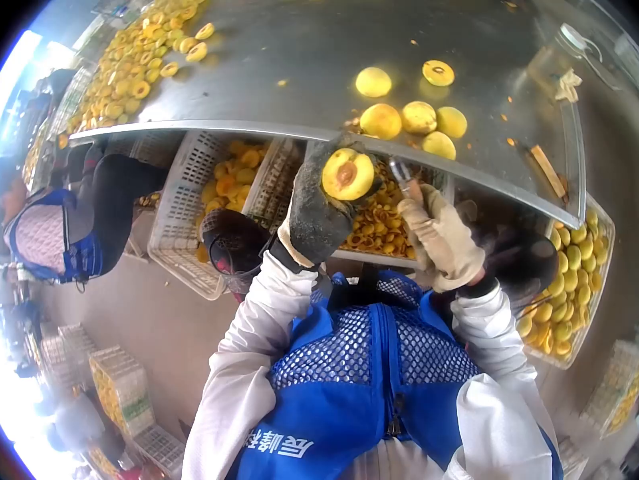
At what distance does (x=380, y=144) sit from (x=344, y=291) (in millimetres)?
236

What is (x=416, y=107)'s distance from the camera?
0.37 meters

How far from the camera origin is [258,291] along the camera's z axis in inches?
11.93

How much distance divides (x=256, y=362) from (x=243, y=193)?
574 mm

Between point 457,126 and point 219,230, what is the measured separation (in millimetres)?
497

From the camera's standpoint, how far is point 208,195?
894 mm

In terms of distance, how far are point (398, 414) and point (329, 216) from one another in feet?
0.77

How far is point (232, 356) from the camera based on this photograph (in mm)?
273

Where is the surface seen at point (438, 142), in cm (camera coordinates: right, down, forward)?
(20.5, -17.2, 36.6)

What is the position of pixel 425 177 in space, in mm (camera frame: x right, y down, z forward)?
(352, -212, 752)

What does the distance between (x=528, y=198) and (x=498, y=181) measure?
7.1 centimetres

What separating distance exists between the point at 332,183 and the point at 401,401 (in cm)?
25.1

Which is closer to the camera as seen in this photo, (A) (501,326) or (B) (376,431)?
(B) (376,431)

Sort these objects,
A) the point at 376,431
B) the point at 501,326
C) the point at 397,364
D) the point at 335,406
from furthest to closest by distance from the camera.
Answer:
the point at 501,326
the point at 397,364
the point at 335,406
the point at 376,431

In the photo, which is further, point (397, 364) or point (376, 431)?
point (397, 364)

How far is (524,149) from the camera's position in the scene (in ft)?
1.13

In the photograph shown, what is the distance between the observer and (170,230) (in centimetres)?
75.6

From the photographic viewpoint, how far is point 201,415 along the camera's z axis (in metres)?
0.18

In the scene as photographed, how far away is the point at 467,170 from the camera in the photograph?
0.33 m

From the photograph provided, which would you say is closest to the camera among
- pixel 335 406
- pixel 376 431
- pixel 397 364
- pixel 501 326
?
pixel 376 431

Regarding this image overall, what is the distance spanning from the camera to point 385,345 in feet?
0.71

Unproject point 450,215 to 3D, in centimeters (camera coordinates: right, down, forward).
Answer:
(15.1, -2.9, 25.5)
